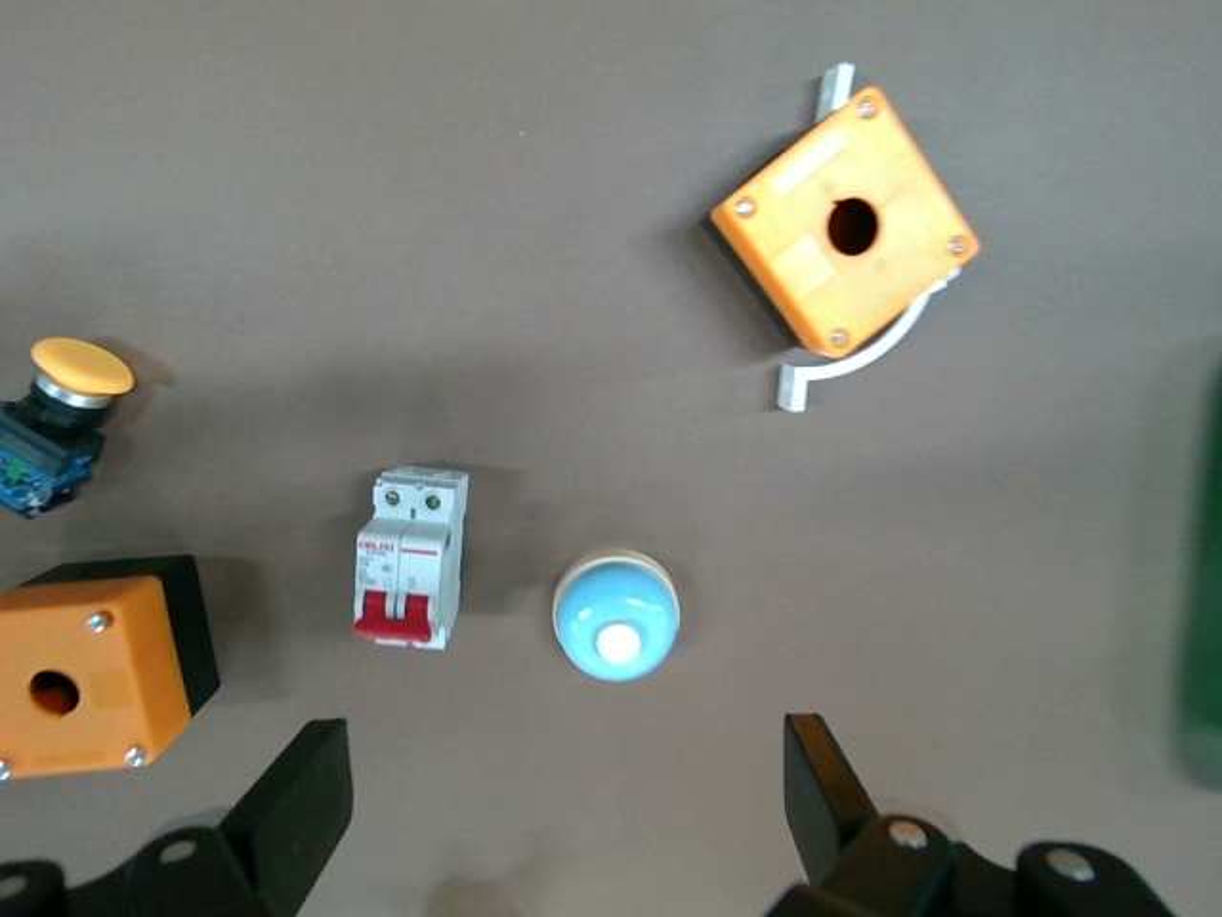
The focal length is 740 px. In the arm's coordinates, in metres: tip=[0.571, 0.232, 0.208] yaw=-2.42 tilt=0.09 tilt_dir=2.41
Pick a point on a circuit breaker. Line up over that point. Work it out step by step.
Circuit breaker: at (409, 549)
Where the gripper would land: (585, 495)
Gap right in the picture ≈ -0.073 m
Gap up in the picture ≈ -0.005 m
Picture right, in the arm's axes = (cos(yaw), sin(yaw)) = (cos(-2.42), sin(-2.42)) = (-0.751, -0.661)
Picture up, in the arm's axes = (-sin(yaw), cos(yaw)) = (0.661, -0.751)
Move = gap right × picture right + gap up × picture up = -0.073 × (-0.751, -0.661) + (-0.005) × (0.661, -0.751) = (0.052, 0.052) m
Target = tip + move = (0.571, 0.232) + (0.052, 0.052) = (0.623, 0.284) m
Distance to move = √(0.052² + 0.052²) = 0.074 m
Lined up to begin with (within 0.02 m)? 0.074 ≥ 0.02, so no
